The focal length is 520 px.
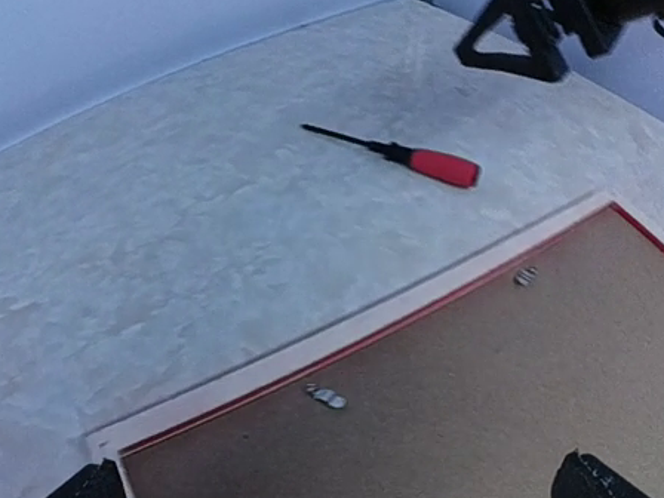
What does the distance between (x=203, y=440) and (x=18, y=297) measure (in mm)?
186

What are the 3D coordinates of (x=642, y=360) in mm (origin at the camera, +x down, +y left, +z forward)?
(78, -213, 312)

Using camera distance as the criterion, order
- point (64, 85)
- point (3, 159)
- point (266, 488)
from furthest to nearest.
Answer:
point (64, 85) → point (3, 159) → point (266, 488)

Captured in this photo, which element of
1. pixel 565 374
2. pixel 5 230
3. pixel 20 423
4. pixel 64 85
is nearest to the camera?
pixel 20 423

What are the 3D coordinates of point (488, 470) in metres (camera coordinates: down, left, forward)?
(0.122, -0.085, 0.261)

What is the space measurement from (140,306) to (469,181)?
27.0 centimetres

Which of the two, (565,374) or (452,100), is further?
(452,100)

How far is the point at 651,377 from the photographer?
11.91 inches

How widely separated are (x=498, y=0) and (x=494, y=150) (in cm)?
19.0

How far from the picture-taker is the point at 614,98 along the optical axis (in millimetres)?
556

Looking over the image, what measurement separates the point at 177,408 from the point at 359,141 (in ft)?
0.93

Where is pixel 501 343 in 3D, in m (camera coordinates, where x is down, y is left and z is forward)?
(0.060, -0.108, 0.318)

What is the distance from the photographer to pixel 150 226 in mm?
385

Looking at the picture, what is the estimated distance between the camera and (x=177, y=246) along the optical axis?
14.65 inches

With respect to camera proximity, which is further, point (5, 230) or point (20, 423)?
point (5, 230)

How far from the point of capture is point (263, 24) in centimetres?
62.7

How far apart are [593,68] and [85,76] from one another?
65.4 centimetres

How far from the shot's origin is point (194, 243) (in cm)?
37.4

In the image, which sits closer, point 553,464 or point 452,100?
point 553,464

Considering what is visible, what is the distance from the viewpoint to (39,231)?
378 millimetres

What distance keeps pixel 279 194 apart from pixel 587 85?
0.42 meters

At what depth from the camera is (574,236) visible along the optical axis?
0.39 m

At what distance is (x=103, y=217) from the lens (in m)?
0.39
